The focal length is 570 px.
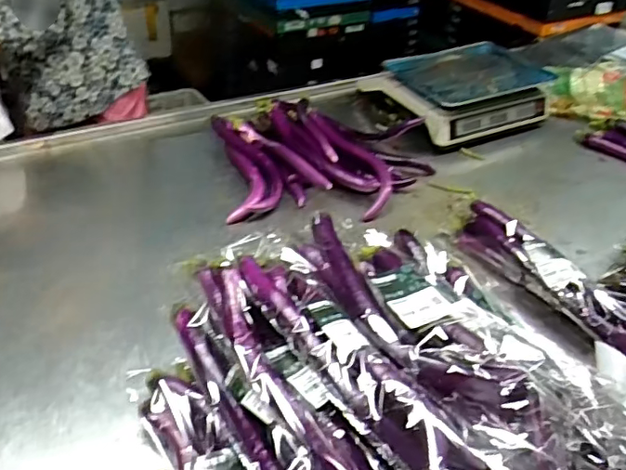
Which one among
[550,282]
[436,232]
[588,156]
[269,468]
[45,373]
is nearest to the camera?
[269,468]

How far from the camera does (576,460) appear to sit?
19.42 inches

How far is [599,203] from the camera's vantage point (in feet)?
3.338

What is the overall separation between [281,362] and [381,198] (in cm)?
50.3

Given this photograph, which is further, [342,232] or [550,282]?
[342,232]

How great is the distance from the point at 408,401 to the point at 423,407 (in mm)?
14

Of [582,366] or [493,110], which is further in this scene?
[493,110]

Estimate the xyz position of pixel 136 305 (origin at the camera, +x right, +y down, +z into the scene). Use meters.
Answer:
(-0.243, 0.096, 0.790)

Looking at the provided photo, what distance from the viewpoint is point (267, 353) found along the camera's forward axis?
0.563 m

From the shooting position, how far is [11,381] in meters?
0.687

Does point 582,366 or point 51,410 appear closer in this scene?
point 51,410

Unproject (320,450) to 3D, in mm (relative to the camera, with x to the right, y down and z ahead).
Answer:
(7, 180, 479)

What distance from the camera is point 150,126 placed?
4.016 feet

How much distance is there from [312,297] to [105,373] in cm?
29.1

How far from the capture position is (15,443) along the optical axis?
0.622m

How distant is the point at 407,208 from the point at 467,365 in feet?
1.756

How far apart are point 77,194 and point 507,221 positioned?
849mm

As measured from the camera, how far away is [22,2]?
1.039 meters

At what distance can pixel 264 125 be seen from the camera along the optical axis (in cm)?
121.4

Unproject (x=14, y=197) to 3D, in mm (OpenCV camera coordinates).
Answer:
(-588, -74, 1132)

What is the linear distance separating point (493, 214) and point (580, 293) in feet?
0.623

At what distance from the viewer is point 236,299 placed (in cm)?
59.2

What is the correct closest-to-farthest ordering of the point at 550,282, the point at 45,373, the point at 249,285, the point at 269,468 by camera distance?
the point at 269,468 < the point at 249,285 < the point at 45,373 < the point at 550,282
